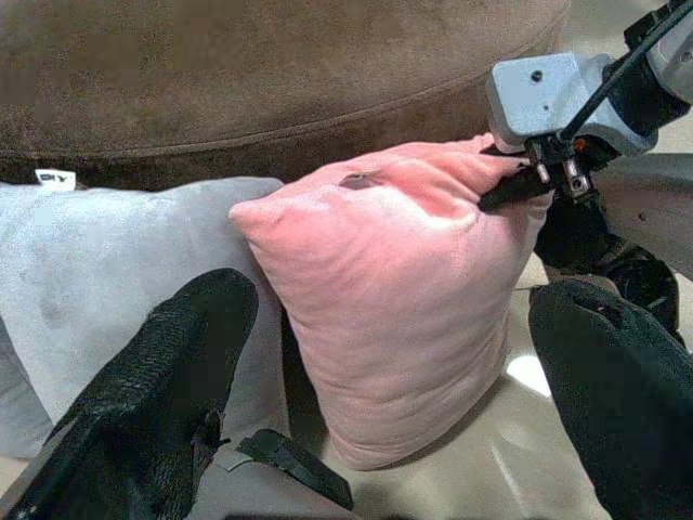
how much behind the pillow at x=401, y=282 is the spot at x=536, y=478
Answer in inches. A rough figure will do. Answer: 8 inches
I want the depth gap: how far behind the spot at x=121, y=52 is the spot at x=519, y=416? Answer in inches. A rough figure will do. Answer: 9 inches
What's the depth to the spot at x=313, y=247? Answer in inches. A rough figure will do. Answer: 12 inches
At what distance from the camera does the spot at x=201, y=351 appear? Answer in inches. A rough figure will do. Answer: 3 inches
